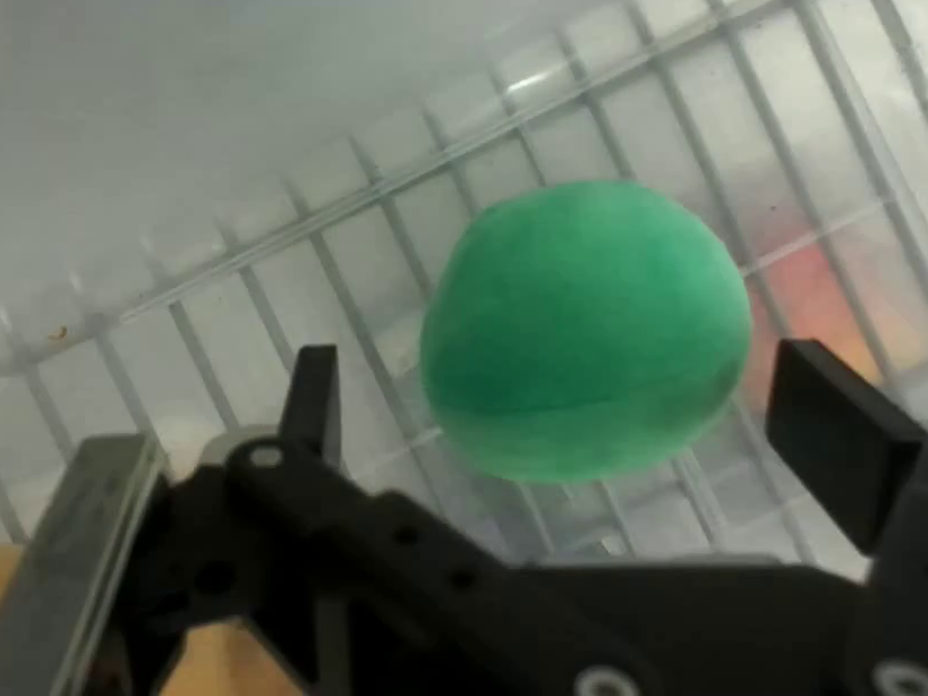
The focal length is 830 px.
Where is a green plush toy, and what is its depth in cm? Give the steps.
Pixel: (587, 333)
Edge pixels: (419, 341), (751, 320)
Apparent span = √((751 - 419)² + (341 - 320)²) = 333 px
True span ≈ 6.4 cm
Depth = focal length · true span / apparent span = 830 · 6.4 / 333 = 16.0 cm
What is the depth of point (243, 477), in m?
0.110
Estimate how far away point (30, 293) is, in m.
0.204
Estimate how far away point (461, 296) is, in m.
0.160
